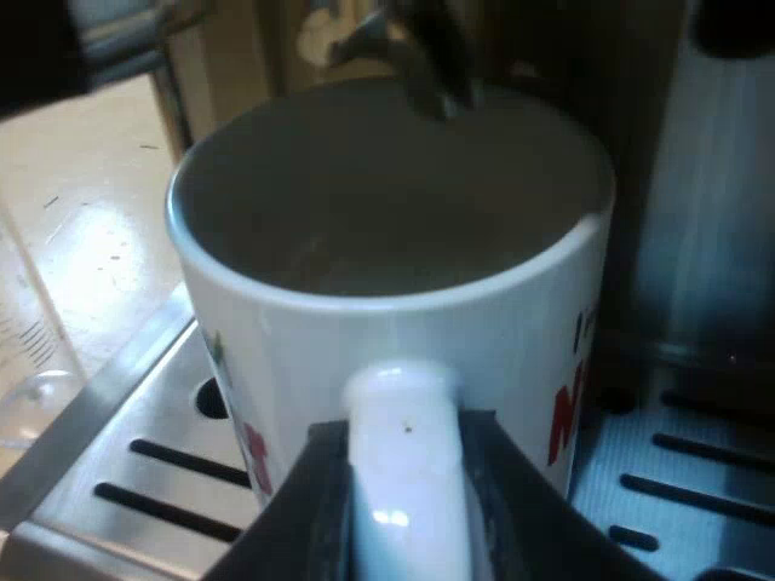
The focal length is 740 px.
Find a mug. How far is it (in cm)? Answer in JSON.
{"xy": [499, 341], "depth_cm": 11.8}
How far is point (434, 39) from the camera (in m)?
0.135
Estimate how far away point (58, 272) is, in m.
0.370
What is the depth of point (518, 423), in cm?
13.6
